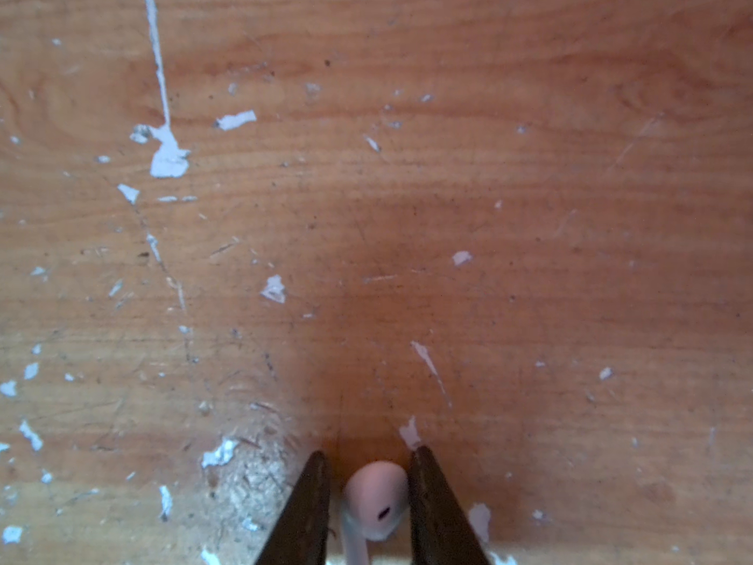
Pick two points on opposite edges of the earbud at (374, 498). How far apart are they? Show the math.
True size ≈ 2.8 cm
Edges: (345, 560), (392, 463)
Apparent size = √((392 - 345)² + (560 - 463)²) = 108 px
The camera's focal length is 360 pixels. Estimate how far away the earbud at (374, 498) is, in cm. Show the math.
Depth = focal length × true size / apparent size = 360 × 2.8 / 108 = 9.3 cm
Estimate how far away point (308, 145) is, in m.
0.096
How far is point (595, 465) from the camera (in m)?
0.096
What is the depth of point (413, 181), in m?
0.096
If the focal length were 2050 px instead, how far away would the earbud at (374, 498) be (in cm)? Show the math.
Depth = focal length × true size / apparent size = 2050 × 2.8 / 108 = 53.1 cm
